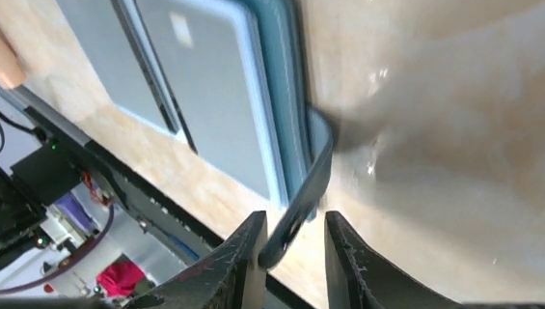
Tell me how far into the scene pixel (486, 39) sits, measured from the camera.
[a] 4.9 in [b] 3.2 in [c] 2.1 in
[b] 3.2 in
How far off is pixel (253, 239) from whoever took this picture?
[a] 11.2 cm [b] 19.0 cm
[a] 11.2 cm
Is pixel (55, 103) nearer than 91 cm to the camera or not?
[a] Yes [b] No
[a] Yes
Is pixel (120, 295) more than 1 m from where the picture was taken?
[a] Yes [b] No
[a] Yes
